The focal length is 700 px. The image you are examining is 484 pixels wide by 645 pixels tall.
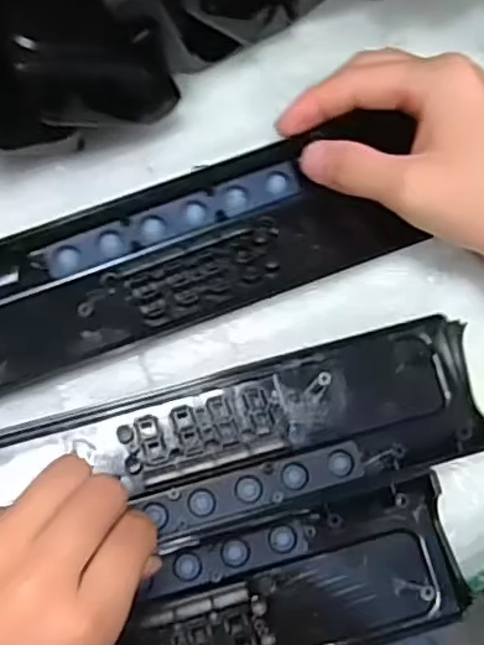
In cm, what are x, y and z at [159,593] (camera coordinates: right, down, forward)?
(-3.6, 11.8, 28.7)

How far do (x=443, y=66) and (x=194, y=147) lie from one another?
123mm

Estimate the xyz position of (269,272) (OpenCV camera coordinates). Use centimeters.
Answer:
(1.2, -2.1, 34.6)

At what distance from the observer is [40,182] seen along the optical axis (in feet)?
1.183

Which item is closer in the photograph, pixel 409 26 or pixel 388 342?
pixel 388 342

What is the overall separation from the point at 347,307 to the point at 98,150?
5.91 inches

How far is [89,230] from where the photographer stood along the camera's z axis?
34.7 centimetres

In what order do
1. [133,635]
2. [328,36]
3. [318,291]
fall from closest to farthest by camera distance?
[133,635] → [318,291] → [328,36]

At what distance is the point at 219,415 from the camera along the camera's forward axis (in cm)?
31.1

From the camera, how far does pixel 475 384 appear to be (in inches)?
12.96

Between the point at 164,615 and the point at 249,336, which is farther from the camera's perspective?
the point at 249,336

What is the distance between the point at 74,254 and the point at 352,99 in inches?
5.72

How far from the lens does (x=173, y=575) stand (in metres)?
0.289

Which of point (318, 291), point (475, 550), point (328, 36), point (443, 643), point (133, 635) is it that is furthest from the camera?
point (443, 643)

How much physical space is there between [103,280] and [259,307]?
0.076 meters

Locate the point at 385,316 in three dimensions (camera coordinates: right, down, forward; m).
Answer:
(0.068, -0.001, 0.341)

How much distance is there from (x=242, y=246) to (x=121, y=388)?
9.0 centimetres

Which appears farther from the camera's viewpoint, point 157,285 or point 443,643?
point 443,643

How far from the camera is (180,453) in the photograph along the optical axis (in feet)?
1.002

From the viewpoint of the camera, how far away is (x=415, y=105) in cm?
31.9

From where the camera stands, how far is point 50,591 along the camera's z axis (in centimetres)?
21.6

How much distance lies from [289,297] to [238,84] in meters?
0.120

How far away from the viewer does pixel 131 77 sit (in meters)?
0.340
